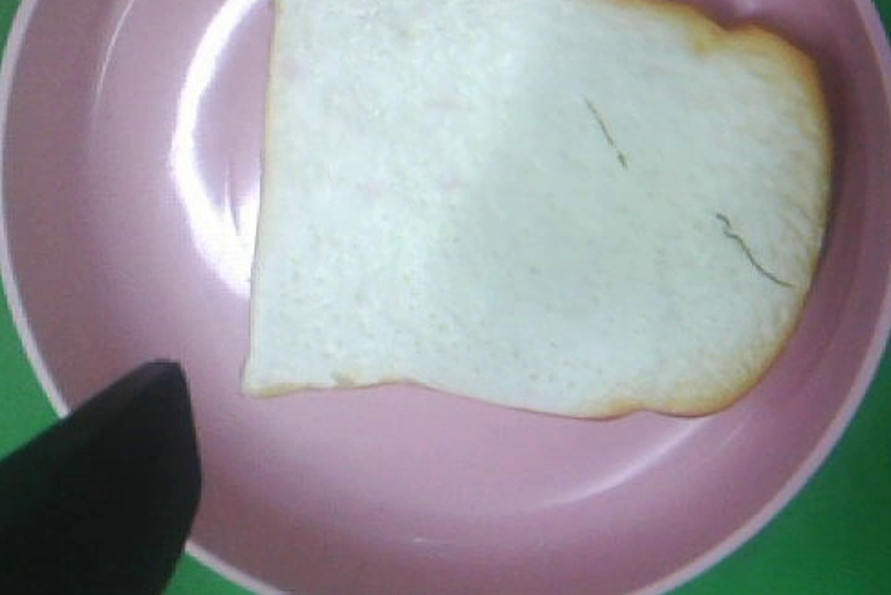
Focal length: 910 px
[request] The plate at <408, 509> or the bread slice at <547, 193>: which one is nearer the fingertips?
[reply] I'd say the bread slice.
